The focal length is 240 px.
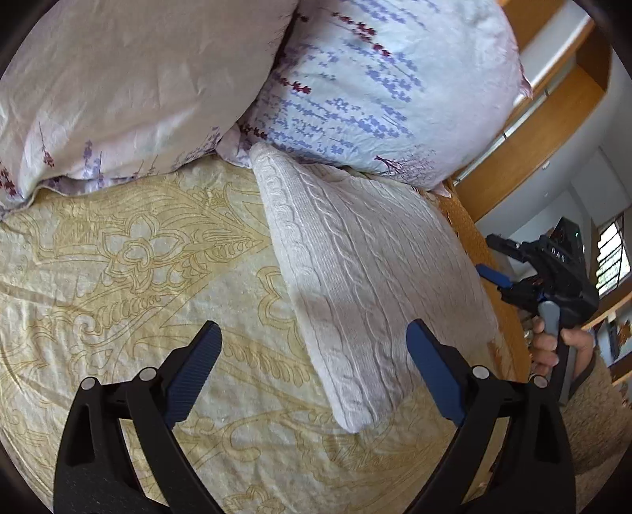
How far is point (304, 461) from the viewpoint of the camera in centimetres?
12.3

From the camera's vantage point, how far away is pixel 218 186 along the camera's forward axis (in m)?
0.210

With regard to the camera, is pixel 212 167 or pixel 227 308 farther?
pixel 212 167

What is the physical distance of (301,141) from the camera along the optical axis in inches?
9.71

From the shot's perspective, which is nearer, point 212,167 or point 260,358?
point 260,358

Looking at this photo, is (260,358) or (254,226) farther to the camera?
(254,226)

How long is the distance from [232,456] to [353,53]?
34.5cm

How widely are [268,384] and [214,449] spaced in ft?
0.195

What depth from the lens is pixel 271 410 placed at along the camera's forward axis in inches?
5.35

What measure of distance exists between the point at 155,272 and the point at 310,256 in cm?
11.2

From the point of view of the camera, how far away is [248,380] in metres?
0.141

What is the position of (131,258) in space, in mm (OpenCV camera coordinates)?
(-132, 0, 139)

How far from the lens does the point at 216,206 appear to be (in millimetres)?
198

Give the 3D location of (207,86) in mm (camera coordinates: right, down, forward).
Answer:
(-76, -121, 127)

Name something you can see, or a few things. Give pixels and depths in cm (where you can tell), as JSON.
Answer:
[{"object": "yellow patterned bedspread", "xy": [130, 277], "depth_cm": 13.3}, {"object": "folded cream cable-knit sweater", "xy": [367, 277]}]

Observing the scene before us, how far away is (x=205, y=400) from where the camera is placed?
0.395 feet

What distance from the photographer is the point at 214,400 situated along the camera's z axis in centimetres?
12.3

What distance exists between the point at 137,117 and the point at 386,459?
12.56 inches
